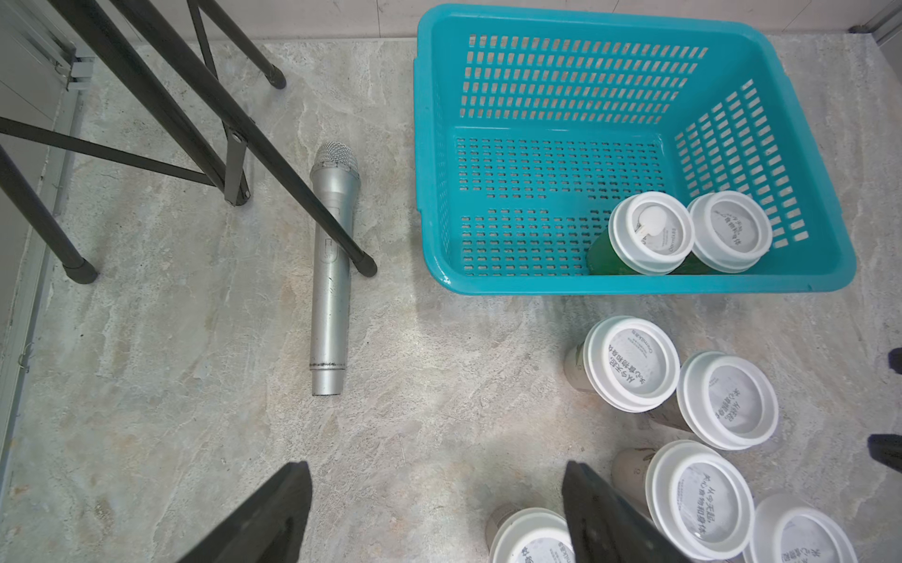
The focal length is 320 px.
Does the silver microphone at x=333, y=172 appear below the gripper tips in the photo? no
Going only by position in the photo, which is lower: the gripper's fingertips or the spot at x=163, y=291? the gripper's fingertips
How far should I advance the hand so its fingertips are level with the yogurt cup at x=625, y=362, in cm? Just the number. 14.1
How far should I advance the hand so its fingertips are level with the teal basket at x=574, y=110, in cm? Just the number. 35.4
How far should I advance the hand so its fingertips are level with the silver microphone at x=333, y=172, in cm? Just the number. 25.7
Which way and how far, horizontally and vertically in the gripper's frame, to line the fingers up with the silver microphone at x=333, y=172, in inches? left 4.0, up 1.9
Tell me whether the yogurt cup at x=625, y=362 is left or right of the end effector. right
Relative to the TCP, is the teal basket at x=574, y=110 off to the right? yes
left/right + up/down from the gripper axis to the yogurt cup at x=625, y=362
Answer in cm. right 15.0, down 7.4
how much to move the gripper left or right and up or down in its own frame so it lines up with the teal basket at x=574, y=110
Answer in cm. right 15.7, up 10.0
